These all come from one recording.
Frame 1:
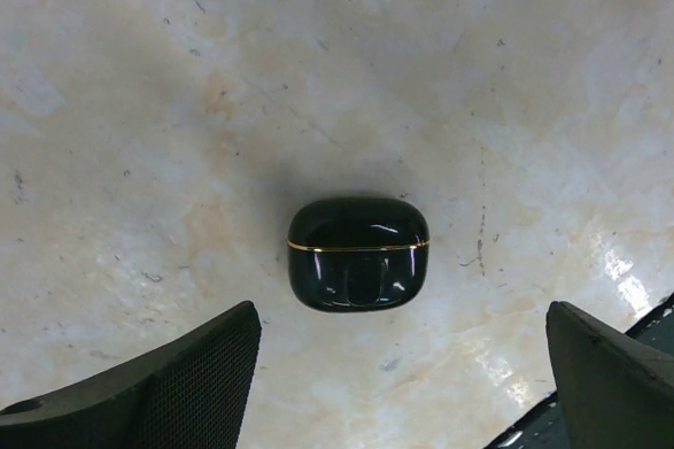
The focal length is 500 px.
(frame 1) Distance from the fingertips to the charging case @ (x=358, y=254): 0.039 m.
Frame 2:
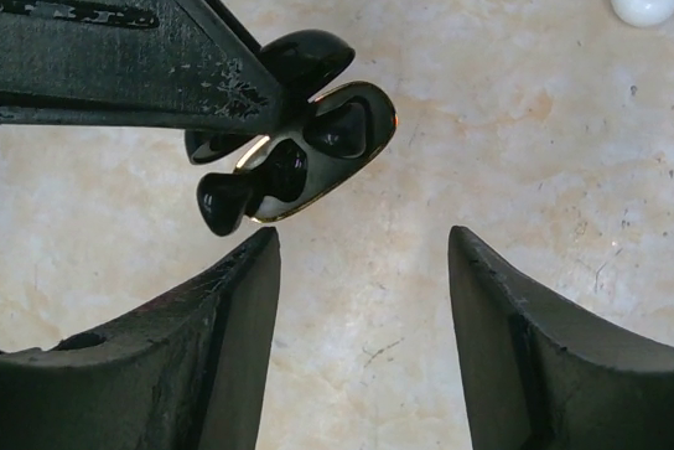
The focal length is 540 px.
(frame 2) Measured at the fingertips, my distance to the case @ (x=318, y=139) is 0.030 m.
